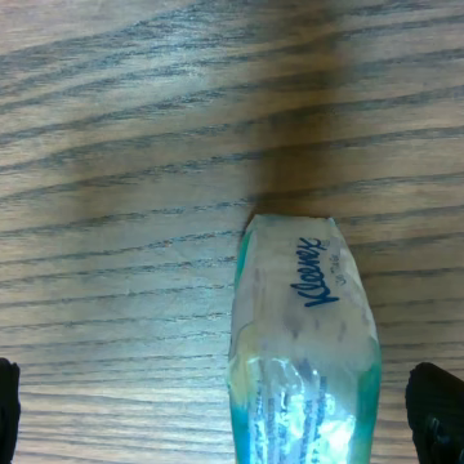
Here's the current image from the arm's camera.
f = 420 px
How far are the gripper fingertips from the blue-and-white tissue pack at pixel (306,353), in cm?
approximately 3.0 centimetres
